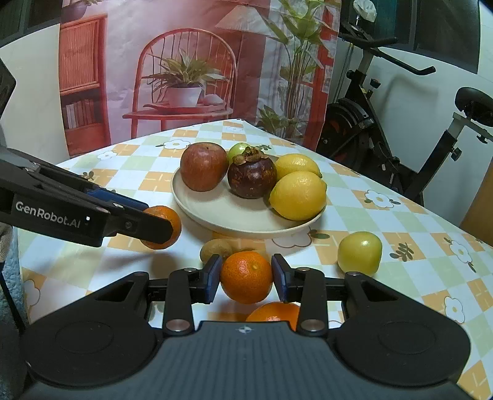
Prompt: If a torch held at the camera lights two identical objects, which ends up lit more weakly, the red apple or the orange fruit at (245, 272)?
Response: The red apple

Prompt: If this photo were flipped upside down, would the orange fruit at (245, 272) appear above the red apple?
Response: Yes

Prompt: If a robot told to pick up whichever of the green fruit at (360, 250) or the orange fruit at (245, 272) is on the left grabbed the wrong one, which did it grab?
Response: The green fruit

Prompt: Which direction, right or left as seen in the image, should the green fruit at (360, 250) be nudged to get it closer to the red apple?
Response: Left

